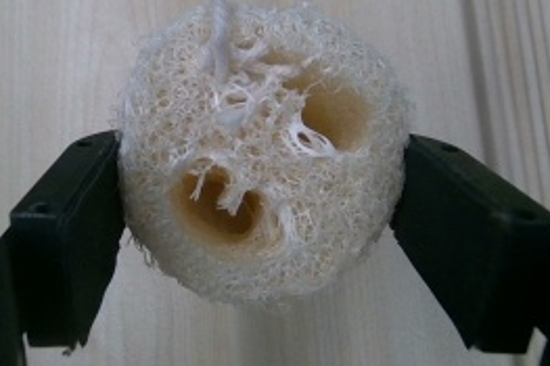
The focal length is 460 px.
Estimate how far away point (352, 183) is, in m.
0.09
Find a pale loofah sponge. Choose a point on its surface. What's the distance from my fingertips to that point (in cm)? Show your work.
Where the fingertips would meet: at (250, 153), depth: about 11.2 cm
Pale loofah sponge: at (266, 107), depth: about 8.4 cm
Ahead = object depth - fingertip depth = 8.4 - 11.2 = -2.8 cm
Right of the fingertips: about 0.1 cm
Down from the fingertips: about -1.0 cm
Total distance = sqrt(ahead^2 + right^2 + down^2) = sqrt((-2.8)^2 + 0.1^2 + (-1.0)^2) = 3.0 cm
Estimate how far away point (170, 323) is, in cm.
16.9
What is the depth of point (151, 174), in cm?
8.6
